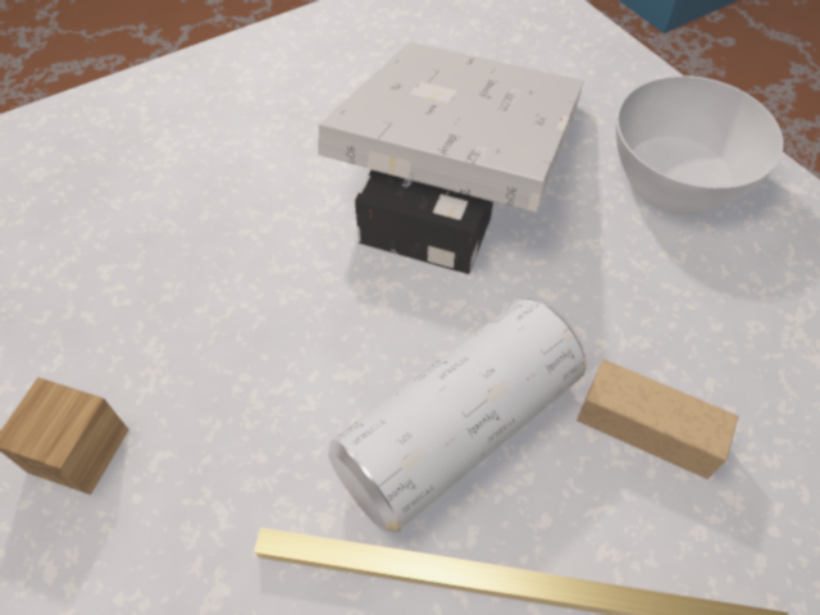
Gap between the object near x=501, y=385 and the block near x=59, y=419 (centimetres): 11.3 centimeters
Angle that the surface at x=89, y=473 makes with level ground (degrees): 90°
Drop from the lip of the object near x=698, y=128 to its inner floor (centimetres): 3.9 centimeters
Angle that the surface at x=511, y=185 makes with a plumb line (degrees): 18°
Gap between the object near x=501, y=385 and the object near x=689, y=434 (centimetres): 0.6 centimeters
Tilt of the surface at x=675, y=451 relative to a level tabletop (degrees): 90°
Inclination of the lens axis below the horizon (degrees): 56°
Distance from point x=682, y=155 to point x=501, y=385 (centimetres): 25.1 centimeters
